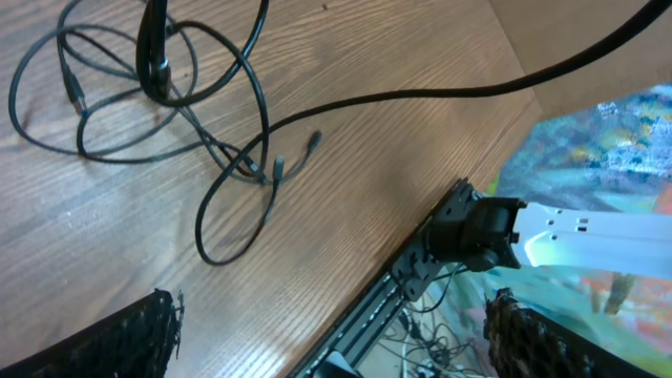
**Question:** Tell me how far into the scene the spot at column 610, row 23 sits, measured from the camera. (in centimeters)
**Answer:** 68.2 centimeters

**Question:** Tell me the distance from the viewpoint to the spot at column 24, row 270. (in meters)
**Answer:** 0.296 meters

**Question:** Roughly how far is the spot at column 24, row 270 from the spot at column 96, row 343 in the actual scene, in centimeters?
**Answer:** 32.6 centimeters

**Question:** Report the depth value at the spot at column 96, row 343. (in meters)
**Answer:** 0.065 meters

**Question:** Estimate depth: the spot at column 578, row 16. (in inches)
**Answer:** 27.8 inches

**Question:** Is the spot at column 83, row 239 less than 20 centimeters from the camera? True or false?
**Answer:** False

